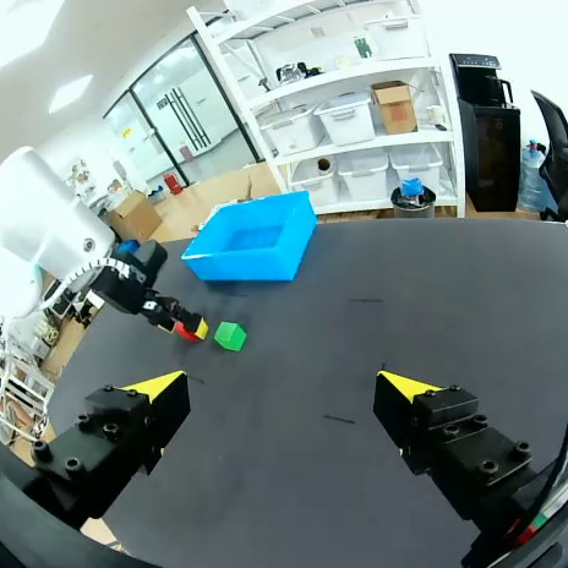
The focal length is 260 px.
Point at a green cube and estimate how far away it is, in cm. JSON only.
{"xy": [229, 336], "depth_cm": 34.9}
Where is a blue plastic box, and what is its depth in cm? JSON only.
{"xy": [254, 239], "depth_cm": 54.4}
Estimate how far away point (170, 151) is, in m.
3.564
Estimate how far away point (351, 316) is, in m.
0.329
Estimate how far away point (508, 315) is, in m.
0.231
